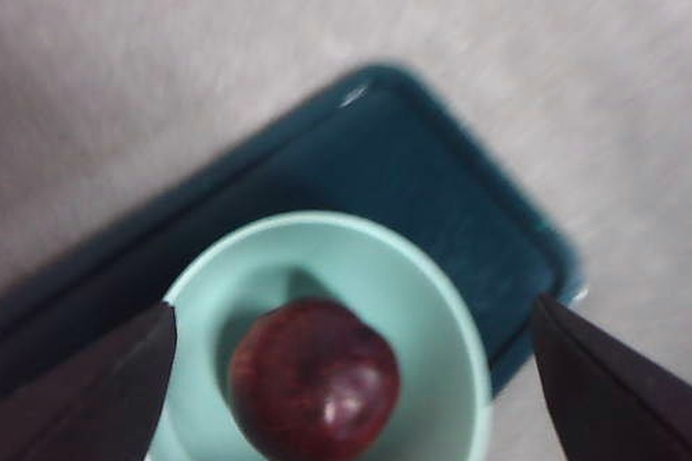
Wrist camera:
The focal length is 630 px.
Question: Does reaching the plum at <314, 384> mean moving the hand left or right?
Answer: Left.

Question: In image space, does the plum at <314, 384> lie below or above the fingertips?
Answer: Below.

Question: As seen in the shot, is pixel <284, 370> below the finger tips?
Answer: Yes.

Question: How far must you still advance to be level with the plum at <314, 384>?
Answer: Roughly 7.2 cm.

